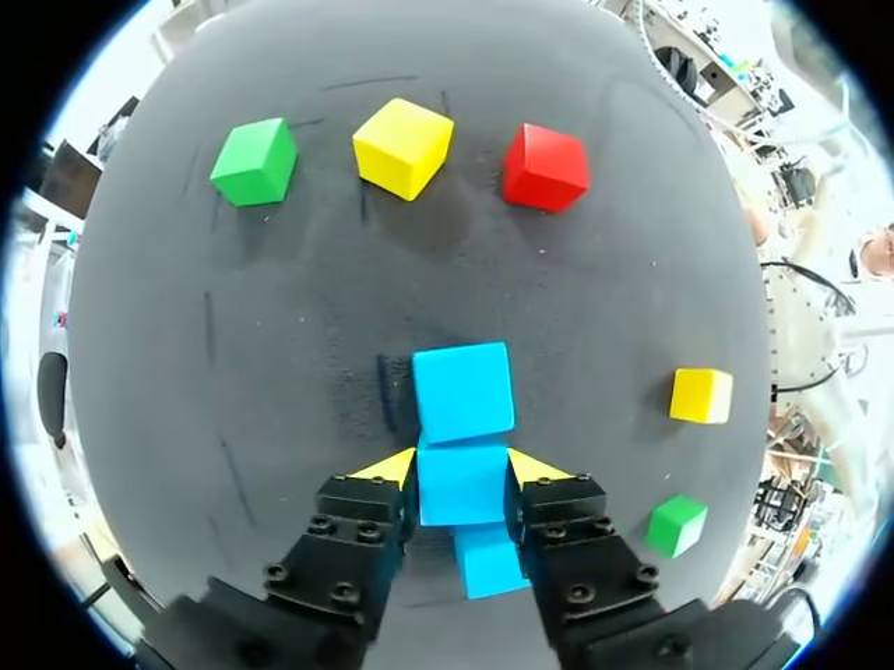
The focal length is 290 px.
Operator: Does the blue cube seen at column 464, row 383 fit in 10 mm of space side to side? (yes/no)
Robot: no
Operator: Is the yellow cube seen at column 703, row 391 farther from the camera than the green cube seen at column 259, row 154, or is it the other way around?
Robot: yellow cube
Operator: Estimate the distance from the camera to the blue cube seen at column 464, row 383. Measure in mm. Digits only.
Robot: 92
